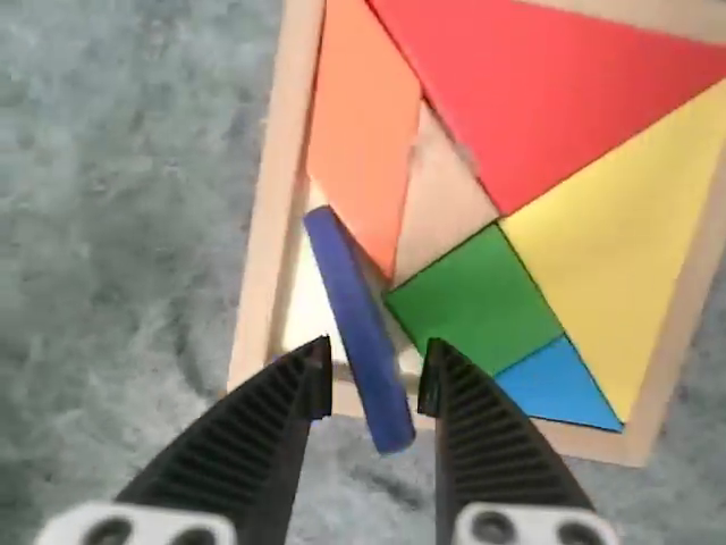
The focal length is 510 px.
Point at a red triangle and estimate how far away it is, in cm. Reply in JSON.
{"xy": [538, 87], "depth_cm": 13.1}
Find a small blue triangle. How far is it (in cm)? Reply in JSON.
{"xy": [550, 385], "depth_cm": 14.5}
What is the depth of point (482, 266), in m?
0.139
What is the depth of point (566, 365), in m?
0.144
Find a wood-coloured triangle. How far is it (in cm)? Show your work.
Position in the image: (449, 207)
Edge pixels: (407, 193), (494, 208)
Size in the image = √((494 - 407)² + (208 - 193)²) = 88 px
Actual size ≈ 2.4 cm
Depth = focal length × actual size / size in the image = 510 × 2.4 / 88 = 13.9 cm
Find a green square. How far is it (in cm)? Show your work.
Position in the image: (478, 300)
Edge pixels: (418, 348), (529, 277)
Size in the image = √((529 - 418)² + (348 - 277)²) = 132 px
Actual size ≈ 3.6 cm
Depth = focal length × actual size / size in the image = 510 × 3.6 / 132 = 13.9 cm
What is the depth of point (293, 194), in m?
0.139
